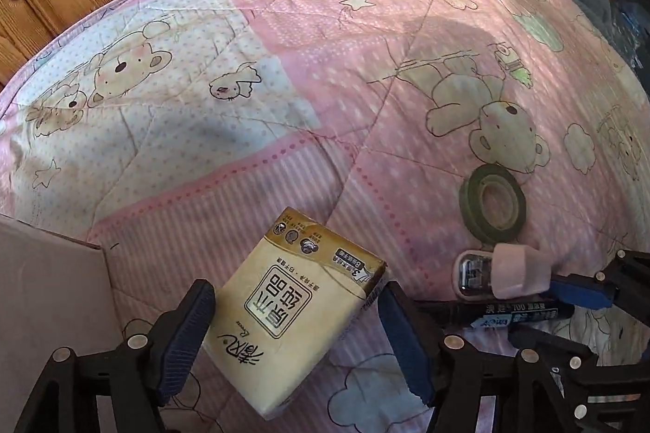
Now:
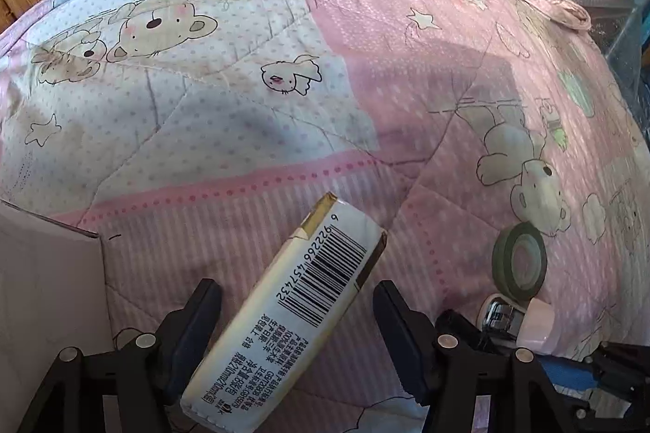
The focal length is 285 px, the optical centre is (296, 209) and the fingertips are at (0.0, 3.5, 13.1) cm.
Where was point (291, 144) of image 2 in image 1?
[240, 140]
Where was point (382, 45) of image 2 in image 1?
[317, 35]
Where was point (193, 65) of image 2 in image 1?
[156, 95]
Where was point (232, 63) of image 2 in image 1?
[187, 86]
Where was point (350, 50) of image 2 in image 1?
[286, 48]
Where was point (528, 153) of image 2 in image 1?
[485, 98]
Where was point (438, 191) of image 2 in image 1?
[386, 151]
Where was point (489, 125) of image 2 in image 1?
[435, 80]
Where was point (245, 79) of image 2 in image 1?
[197, 96]
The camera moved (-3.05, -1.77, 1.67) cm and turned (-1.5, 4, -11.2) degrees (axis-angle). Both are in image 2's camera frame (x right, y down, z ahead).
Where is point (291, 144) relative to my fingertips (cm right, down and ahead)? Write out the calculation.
Same point in image 1: (240, 140)
Lens distortion: small
With the camera's turn undone = (240, 140) rotated by (1.5, -4, 11.2) degrees = (234, 119)
Parallax in x = 234 - 291 = -57 px
Pixels from centre = 234 - 296 = -62 px
Depth = (focal length * move right - pixels from centre * move ahead) / parallax = (285 * (-3.05) - (-62) * 1.67) / (-57) = (-869.25 - (-103.54)) / (-57) = -765.71 / (-57) = 13.4 cm
Right of the camera = (x - centre x) * depth / focal length = (291 - 296) * 13.4 / 285 = -0.2 cm
Down from the camera = (y - centre y) * depth / focal length = (144 - 209) * 13.4 / 285 = -3.1 cm
From the fingertips = (right, down, depth) - fingertips = (-0.2, -3.1, 13.4) - (0.0, 3.5, 13.1) = (-0.2, -6.6, 0.3) cm
Would the fingertips close on that exact spot? no
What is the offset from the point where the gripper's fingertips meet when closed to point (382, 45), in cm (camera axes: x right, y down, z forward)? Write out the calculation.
Same point in image 1: (317, 35)
Lens distortion: too large to triangulate
Depth by eye: about 16.2 cm
Right of the camera: about 5.8 cm
Down from the camera: about -11.0 cm
From the fingertips = (right, down, depth) - fingertips = (5.8, -11.0, 16.2) - (0.0, 3.5, 13.1) = (5.8, -14.5, 3.1) cm
Would the fingertips close on that exact spot? no
